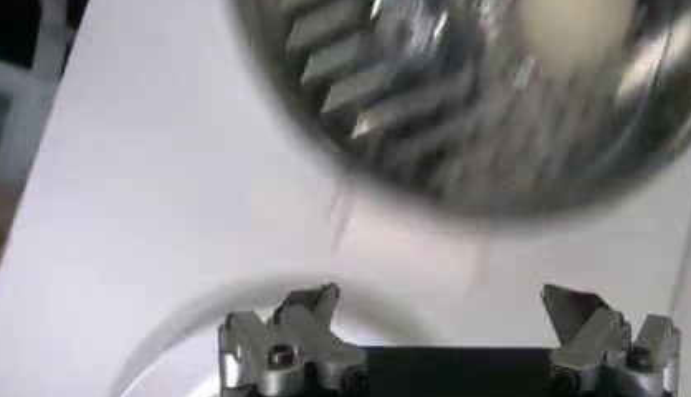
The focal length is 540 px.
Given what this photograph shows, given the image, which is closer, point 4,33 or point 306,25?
point 306,25

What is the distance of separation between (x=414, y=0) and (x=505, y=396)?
0.878 feet

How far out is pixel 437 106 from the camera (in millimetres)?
342

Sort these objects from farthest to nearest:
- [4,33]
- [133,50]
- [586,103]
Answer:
[4,33] > [133,50] > [586,103]

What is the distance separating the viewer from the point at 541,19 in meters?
0.327

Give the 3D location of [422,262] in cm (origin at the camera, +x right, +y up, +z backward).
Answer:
(7.2, -5.8, -49.7)

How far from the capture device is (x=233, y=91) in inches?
19.31

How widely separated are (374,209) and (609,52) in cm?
24.4

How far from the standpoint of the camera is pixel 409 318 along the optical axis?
1.641 feet

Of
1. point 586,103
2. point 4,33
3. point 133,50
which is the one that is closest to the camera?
point 586,103

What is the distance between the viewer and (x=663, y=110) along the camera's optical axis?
11.54 inches

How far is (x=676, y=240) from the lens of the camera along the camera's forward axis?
50.1 centimetres

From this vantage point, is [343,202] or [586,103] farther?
[343,202]

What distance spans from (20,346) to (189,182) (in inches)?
7.56

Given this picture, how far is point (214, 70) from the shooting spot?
490 mm

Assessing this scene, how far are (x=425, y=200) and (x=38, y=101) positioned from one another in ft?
2.854

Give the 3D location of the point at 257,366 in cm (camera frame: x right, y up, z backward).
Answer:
(-2.3, -4.5, -15.4)

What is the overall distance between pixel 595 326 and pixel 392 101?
21.0cm

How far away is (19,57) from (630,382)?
106.2 centimetres

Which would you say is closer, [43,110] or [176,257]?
[176,257]

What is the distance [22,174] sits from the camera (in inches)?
39.29

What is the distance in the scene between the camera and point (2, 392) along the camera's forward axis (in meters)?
0.498

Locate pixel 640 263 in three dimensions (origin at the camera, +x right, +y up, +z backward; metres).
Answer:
(0.290, -0.065, -0.501)
